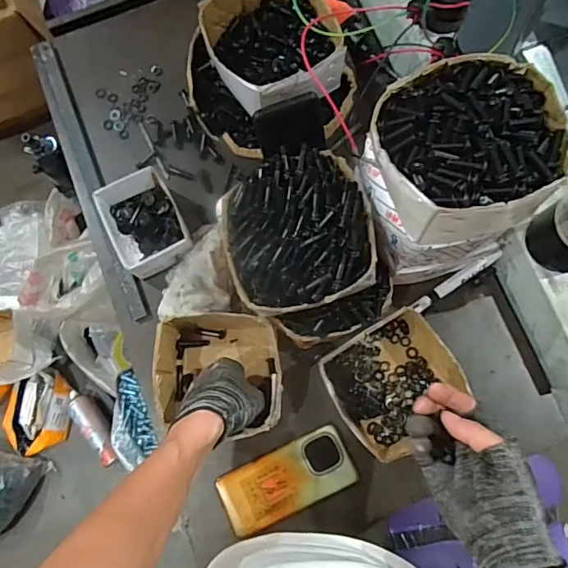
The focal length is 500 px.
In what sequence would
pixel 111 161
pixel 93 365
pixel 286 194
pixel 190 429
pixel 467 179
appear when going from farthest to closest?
pixel 93 365, pixel 111 161, pixel 286 194, pixel 190 429, pixel 467 179

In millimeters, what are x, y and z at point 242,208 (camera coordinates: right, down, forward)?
(-43, -79, 522)

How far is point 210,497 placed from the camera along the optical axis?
616mm

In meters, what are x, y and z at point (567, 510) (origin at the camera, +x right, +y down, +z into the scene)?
(0.696, 0.555, 1.222)

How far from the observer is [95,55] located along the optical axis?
0.75m

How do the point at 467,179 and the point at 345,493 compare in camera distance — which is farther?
the point at 345,493

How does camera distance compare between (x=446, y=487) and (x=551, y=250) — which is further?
(x=551, y=250)

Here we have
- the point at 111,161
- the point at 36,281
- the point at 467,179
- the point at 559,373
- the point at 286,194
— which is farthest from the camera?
the point at 36,281

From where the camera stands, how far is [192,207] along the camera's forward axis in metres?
0.70

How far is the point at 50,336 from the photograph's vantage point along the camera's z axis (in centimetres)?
124.0

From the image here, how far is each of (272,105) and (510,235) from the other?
325 millimetres

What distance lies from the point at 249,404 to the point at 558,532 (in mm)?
738

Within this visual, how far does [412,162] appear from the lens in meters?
0.43

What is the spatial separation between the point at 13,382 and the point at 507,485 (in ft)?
3.86

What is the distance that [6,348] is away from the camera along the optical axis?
49.47 inches

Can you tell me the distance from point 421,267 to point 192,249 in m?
0.29

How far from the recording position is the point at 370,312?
0.57 metres

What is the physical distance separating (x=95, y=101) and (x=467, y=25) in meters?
0.52

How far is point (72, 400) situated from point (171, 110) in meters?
0.84

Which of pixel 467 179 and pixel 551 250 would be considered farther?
pixel 551 250

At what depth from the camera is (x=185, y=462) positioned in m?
0.45

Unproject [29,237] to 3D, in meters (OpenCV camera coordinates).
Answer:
(-0.654, -0.119, 1.278)

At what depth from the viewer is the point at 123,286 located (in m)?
0.67
